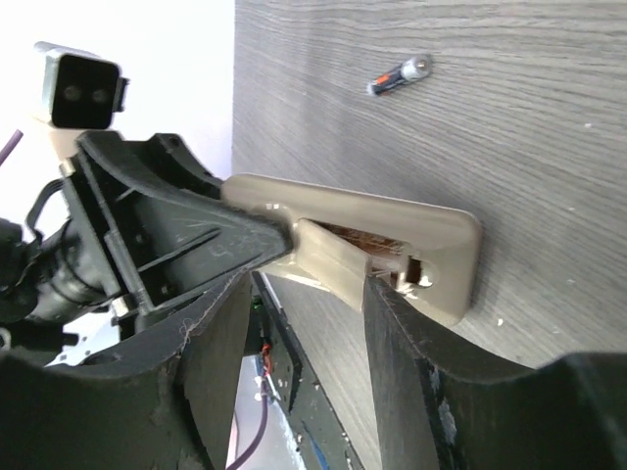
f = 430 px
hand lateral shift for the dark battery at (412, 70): Right: 4.8 centimetres
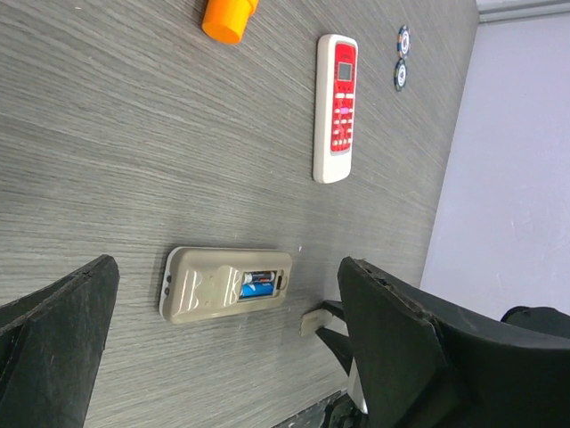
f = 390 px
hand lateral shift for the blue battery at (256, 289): Right: 1.5 centimetres
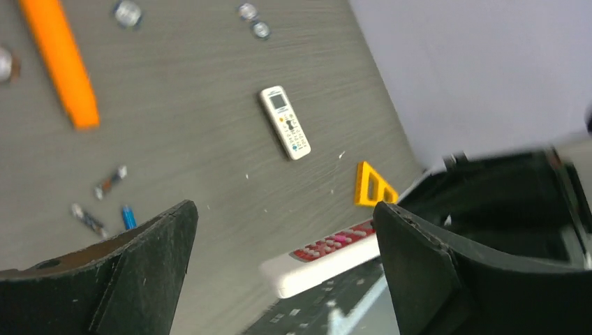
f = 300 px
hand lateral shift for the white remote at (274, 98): Left: 3.2 centimetres
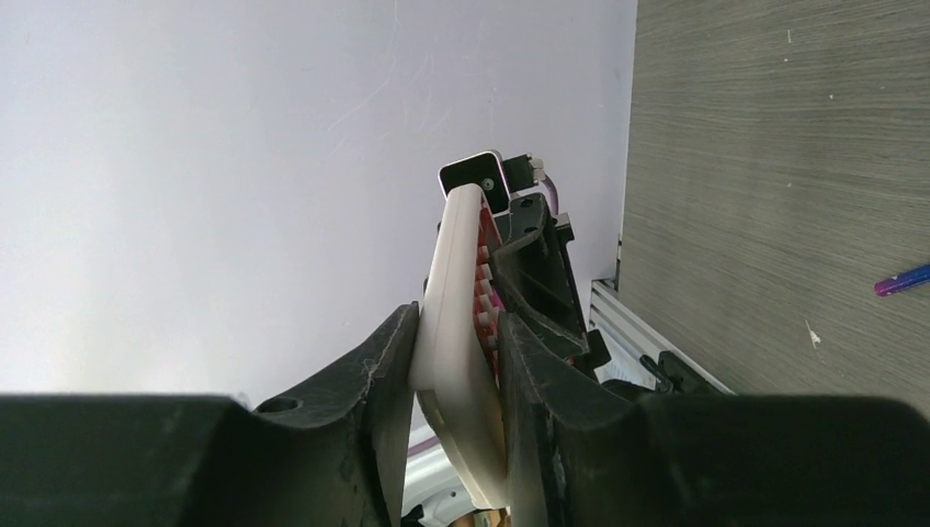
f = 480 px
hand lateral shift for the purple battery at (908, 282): Right: 28.8 centimetres
